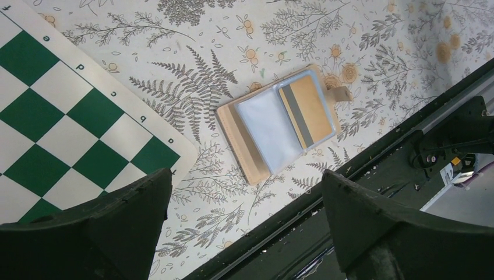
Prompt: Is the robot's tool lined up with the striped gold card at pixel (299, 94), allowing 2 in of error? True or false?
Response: false

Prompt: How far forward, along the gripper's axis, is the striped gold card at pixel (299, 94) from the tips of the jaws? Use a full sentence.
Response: The axial distance from the jaws to the striped gold card at pixel (299, 94) is 174 mm.

